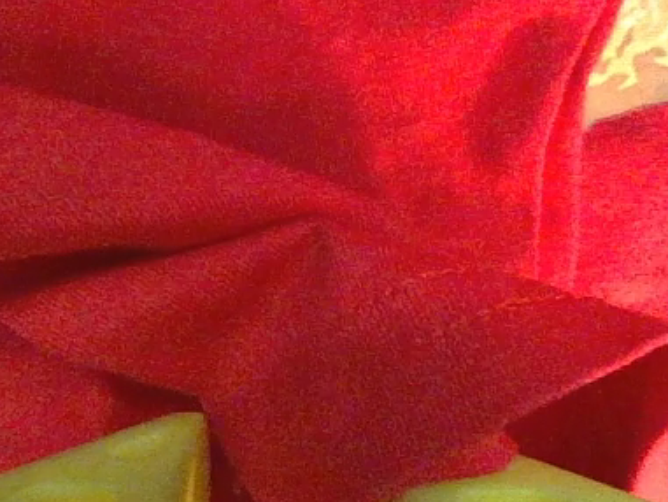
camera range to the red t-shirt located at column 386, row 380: 8.0 centimeters
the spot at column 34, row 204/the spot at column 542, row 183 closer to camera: the spot at column 34, row 204
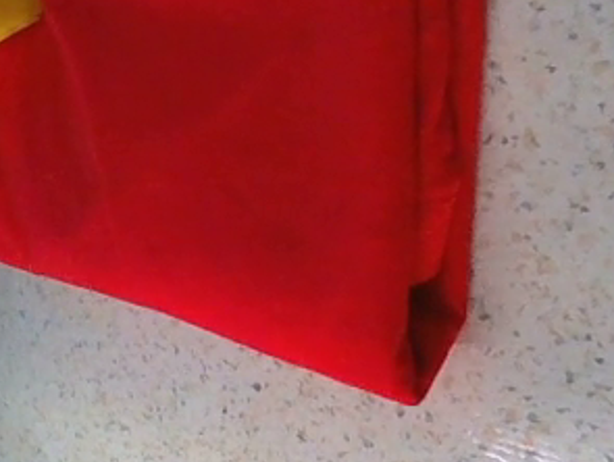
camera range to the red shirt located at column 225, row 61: 23.8 centimeters
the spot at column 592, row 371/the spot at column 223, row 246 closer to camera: the spot at column 592, row 371
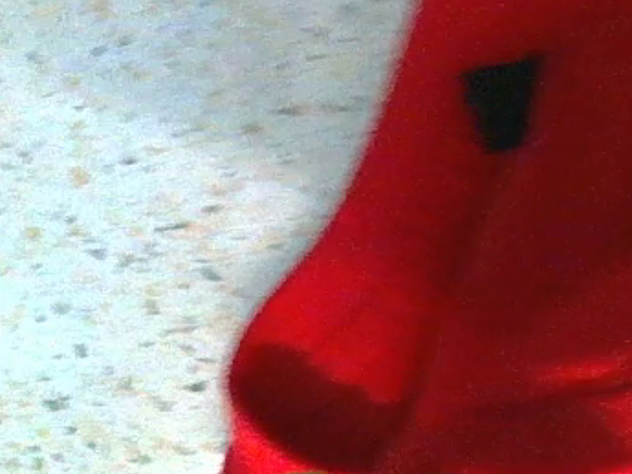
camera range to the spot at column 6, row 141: 16.2 centimeters
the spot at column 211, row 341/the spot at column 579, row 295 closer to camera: the spot at column 579, row 295
